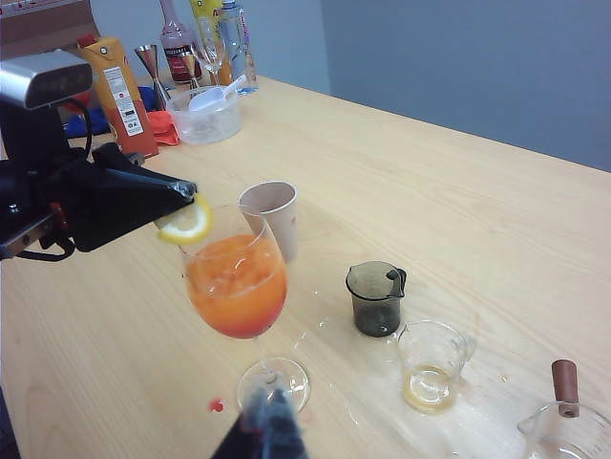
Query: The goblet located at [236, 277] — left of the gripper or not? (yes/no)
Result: Yes
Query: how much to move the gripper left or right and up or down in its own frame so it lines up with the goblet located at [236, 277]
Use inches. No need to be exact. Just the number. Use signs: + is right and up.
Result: -2, -4
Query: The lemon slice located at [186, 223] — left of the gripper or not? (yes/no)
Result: Yes
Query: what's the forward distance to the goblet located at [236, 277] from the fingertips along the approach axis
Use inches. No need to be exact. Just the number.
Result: 7
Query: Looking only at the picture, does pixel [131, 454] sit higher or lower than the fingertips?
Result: Lower
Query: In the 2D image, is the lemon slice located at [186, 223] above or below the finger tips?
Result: Above
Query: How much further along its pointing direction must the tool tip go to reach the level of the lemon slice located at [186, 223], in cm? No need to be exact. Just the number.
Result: 22
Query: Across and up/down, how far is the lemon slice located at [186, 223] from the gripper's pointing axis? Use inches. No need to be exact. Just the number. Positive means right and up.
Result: -3, -3
